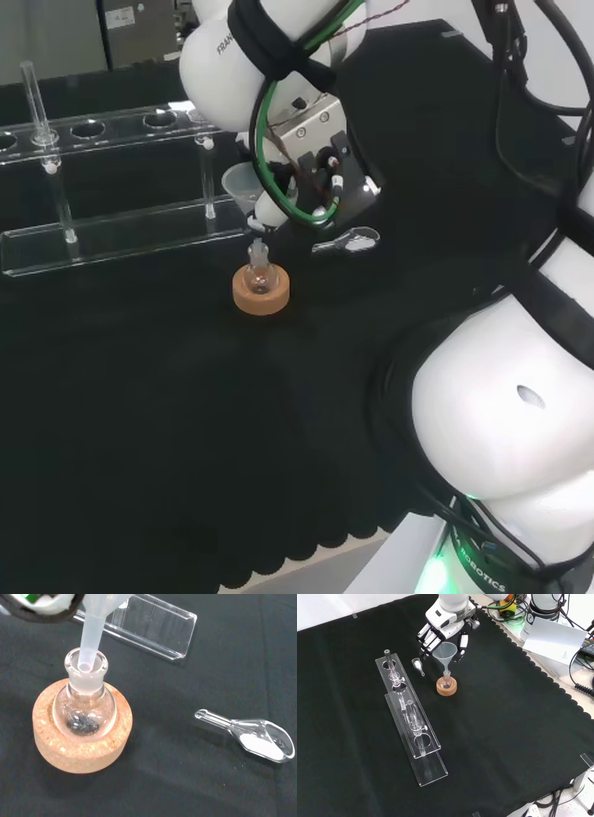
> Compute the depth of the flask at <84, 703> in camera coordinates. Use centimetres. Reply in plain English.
About 20.7 cm from the camera.
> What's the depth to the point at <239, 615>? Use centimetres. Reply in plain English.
Approximately 44.8 cm.
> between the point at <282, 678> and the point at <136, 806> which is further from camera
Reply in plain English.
Farther: the point at <282, 678>
